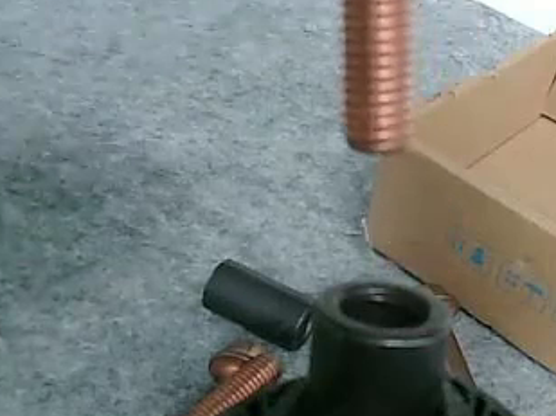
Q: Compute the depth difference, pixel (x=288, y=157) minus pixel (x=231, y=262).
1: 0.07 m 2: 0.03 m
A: 1
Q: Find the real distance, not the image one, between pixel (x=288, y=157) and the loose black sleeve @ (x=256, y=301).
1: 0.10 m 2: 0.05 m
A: 1
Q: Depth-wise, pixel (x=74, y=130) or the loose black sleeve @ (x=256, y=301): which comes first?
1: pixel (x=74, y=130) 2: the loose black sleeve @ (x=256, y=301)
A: 2
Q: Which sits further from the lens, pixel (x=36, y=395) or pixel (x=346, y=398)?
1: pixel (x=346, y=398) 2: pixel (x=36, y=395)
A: 2
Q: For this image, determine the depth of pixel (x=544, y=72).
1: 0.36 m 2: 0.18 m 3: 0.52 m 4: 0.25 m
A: 1
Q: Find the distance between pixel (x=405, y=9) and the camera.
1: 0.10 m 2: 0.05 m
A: 1
